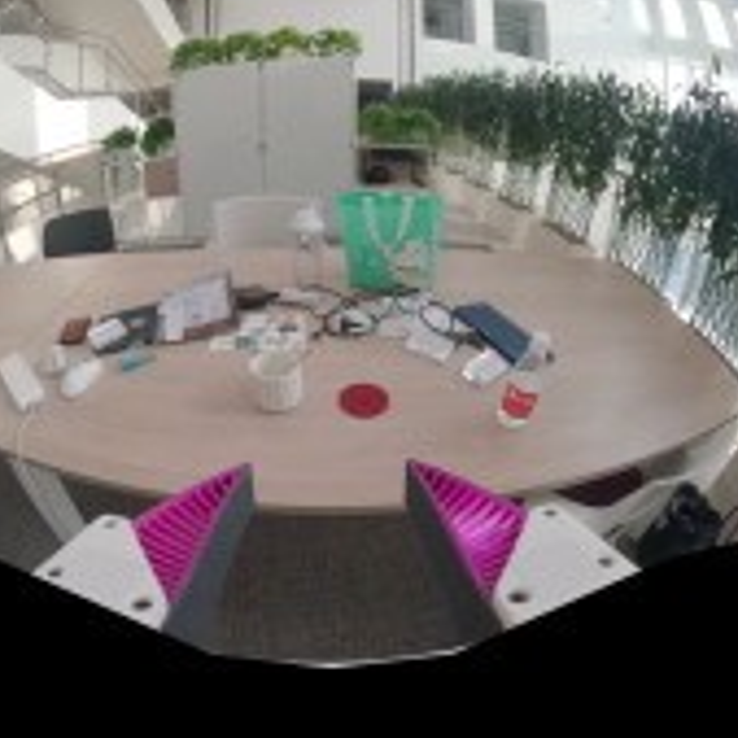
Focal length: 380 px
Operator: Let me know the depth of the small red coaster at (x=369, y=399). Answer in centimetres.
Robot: 67.4 centimetres.
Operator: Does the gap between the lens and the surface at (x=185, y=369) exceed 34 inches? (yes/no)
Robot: No.
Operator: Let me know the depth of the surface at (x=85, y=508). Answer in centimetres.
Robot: 118.4 centimetres.
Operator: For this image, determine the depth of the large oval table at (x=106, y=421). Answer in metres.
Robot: 0.558 metres.
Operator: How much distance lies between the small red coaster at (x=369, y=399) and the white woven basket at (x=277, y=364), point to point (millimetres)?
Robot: 173 millimetres.
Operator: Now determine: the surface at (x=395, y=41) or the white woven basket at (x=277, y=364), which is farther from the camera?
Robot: The surface at (x=395, y=41).
